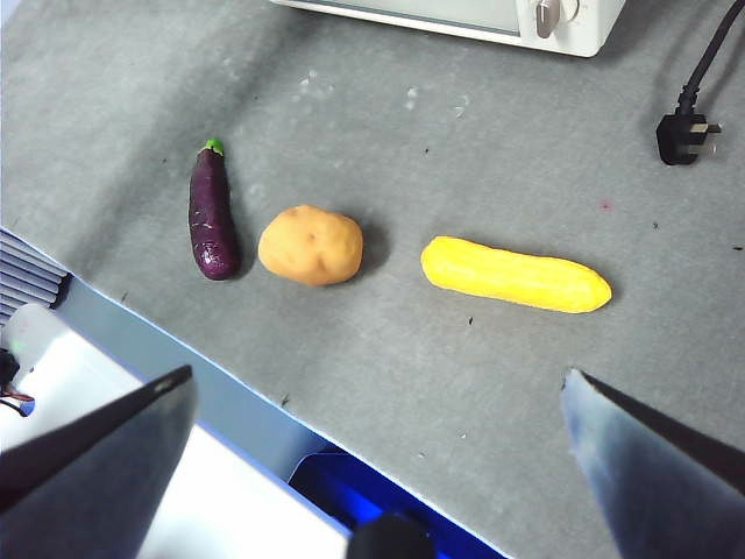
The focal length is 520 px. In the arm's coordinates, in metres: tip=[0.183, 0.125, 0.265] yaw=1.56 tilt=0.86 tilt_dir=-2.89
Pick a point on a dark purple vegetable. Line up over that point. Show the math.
Dark purple vegetable: pixel (213, 213)
Where the gripper would land: (487, 476)
Error right in the picture ≈ -0.226 m
Error up in the picture ≈ 0.225 m
Picture right, in the arm's axes = (cos(yaw), sin(yaw)) = (cos(1.56), sin(1.56)) = (0.011, 1.000)
Picture up, in the arm's axes = (-sin(yaw), cos(yaw)) = (-1.000, 0.011)
Move = error right × picture right + error up × picture up = -0.226 × (0.011, 1.000) + 0.225 × (-1.000, 0.011) = (-0.227, -0.224) m
Target = tip + move = (0.183, 0.125) + (-0.227, -0.224) = (-0.044, -0.099) m
Distance to move = √((-0.227)² + (-0.224)²) = 0.319 m
Already lined up (within 0.02 m)? 0.319 ≥ 0.02, so no
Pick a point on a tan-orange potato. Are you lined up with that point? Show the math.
Tan-orange potato: pixel (310, 243)
Where the gripper would land: (487, 476)
Error right in the picture ≈ -0.117 m
Error up in the picture ≈ 0.165 m
Picture right, in the arm's axes = (cos(yaw), sin(yaw)) = (cos(1.56), sin(1.56)) = (0.011, 1.000)
Picture up, in the arm's axes = (-sin(yaw), cos(yaw)) = (-1.000, 0.011)
Move = error right × picture right + error up × picture up = -0.117 × (0.011, 1.000) + 0.165 × (-1.000, 0.011) = (-0.166, -0.115) m
Target = tip + move = (0.183, 0.125) + (-0.166, -0.115) = (0.017, 0.010) m
Distance to move = √((-0.166)² + (-0.115)²) = 0.202 m
Lined up (within 0.02 m)? 0.202 ≥ 0.02, so no
